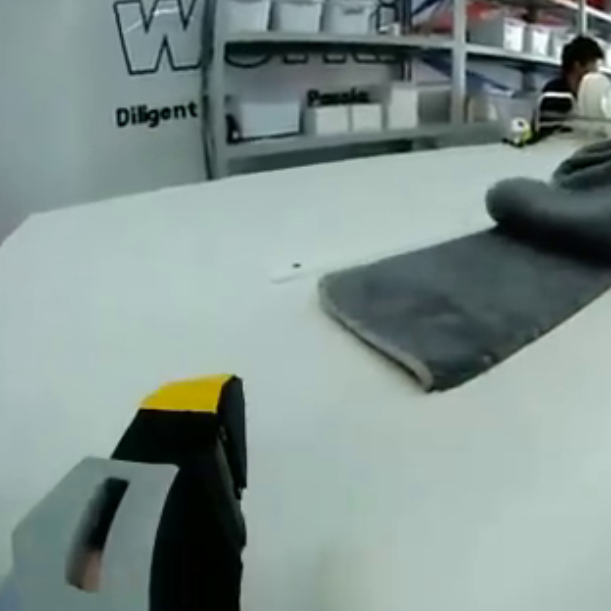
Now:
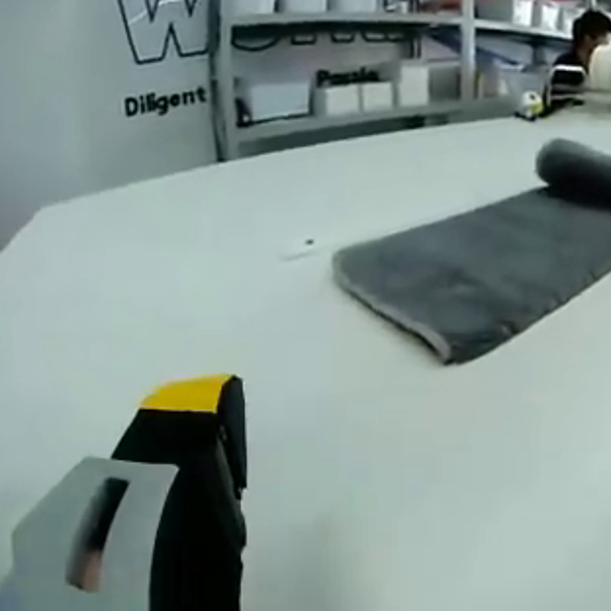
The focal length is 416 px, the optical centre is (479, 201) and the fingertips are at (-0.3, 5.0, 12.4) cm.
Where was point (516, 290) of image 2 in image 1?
[498, 320]
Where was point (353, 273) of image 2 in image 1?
[339, 299]
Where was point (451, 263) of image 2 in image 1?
[435, 291]
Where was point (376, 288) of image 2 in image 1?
[361, 315]
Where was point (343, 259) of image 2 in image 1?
[329, 284]
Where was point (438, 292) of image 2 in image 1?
[421, 320]
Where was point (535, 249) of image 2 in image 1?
[518, 279]
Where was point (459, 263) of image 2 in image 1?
[443, 291]
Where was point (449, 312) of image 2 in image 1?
[432, 341]
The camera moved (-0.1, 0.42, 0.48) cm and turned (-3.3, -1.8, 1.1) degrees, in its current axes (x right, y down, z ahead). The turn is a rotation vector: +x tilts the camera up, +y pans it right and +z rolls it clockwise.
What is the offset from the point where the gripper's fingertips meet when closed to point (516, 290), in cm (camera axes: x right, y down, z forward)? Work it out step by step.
Match in image 1: (498, 320)
Lens distortion: small
Corrected for the turn = (498, 320) rotated by (3.3, 1.8, -1.1) degrees = (513, 294)
Disparity in y = 294 − 290 = 4 px, too small to triangulate
Depth by eye ≈ 28.5 cm
Right of the camera = (x − centre x) × depth ÷ focal length = (516 − 479) × 28.5 ÷ 416 = 2.5 cm
Down from the camera = (y − centre y) × depth ÷ focal length = (290 − 201) × 28.5 ÷ 416 = 6.1 cm
Offset = (right, down, depth) − fingertips = (2.5, 6.1, 28.5) − (-0.3, 5.0, 12.4) = (2.8, 1.1, 16.1) cm
Between the fingers? no
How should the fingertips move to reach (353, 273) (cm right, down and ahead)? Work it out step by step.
Match in image 1: (339, 299)
Lens distortion: small
Corrected for the turn = (339, 299) rotated by (3.3, 1.8, -1.1) degrees = (357, 276)
Disparity in x = 357 − 353 = 4 px, too small to triangulate
Depth by eye ≈ 30.9 cm
Right of the camera ≈ -9.8 cm
Down from the camera ≈ 5.6 cm
Offset = (right, down, depth) − fingertips = (-9.8, 5.6, 30.9) − (-0.3, 5.0, 12.4) = (-9.5, 0.6, 18.5) cm
Between the fingers? no
